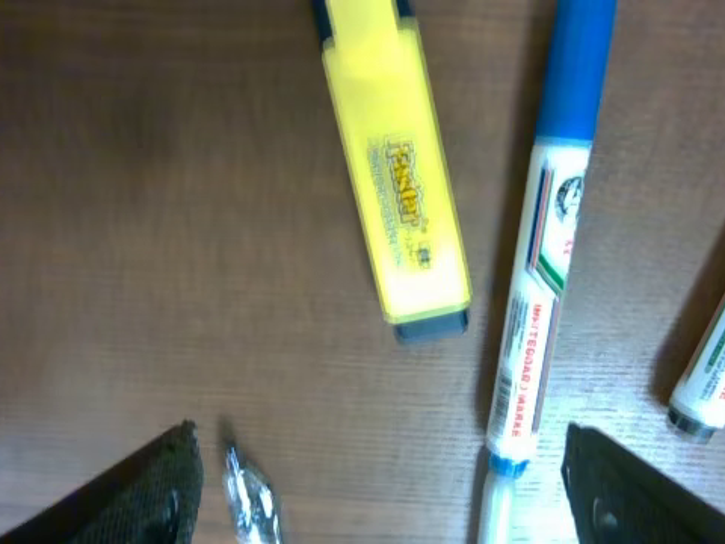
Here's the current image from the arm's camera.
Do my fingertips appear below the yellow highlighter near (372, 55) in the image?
Yes

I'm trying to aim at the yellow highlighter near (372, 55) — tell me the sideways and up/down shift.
Left 0.2 inches, up 2.7 inches

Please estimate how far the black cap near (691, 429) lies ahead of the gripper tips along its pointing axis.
About 1.8 inches

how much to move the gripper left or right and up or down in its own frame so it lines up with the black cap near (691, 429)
Right 3.7 inches, down 1.4 inches

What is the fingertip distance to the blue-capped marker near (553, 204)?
About 3.0 inches

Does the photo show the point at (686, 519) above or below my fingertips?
Below

